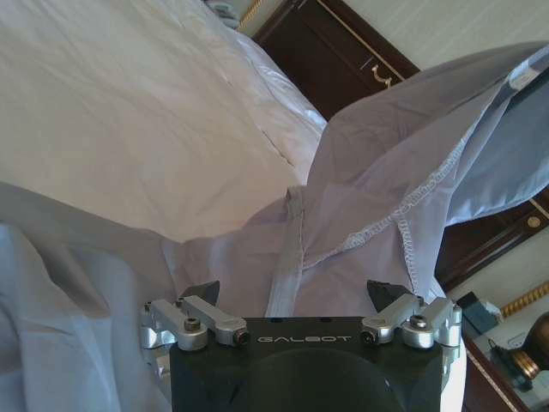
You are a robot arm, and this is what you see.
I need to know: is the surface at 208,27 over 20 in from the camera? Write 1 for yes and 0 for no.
1
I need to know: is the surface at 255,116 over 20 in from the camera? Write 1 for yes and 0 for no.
1
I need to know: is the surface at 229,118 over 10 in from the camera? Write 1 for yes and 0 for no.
1
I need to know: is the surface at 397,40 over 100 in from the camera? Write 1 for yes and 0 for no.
0
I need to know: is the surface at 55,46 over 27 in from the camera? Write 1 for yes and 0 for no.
0
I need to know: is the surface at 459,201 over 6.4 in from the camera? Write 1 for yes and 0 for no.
1
